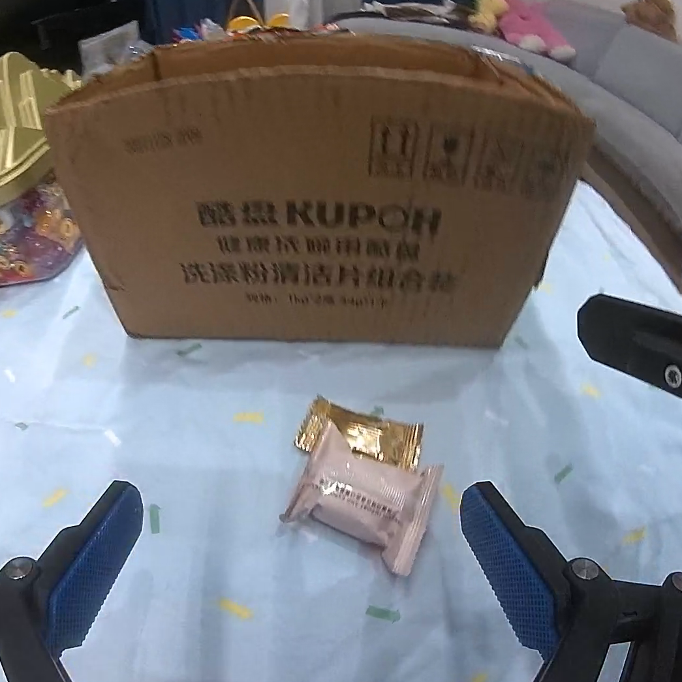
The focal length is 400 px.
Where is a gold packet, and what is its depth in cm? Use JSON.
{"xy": [362, 434], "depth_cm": 19.1}
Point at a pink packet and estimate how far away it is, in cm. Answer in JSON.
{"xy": [365, 511], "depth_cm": 15.2}
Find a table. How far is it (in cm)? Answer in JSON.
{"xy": [175, 581], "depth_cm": 15.7}
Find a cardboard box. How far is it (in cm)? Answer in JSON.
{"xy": [318, 203], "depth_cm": 15.4}
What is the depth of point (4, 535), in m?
0.163
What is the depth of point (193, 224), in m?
0.165
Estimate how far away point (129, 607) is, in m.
0.148
